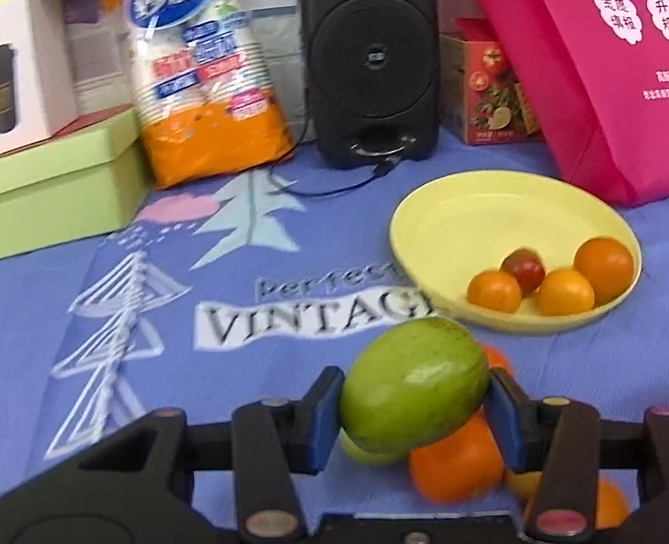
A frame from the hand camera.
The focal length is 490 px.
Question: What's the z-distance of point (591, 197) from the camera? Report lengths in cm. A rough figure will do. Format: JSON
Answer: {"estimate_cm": 36}

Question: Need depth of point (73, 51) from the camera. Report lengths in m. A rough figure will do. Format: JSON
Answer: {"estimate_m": 0.46}

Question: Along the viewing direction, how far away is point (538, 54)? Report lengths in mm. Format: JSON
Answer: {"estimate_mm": 379}

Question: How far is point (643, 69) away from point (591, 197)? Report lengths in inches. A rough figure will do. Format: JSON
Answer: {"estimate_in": 6}

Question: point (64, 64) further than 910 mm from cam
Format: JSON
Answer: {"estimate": false}

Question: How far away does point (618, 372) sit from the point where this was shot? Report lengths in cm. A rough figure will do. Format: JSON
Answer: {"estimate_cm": 24}

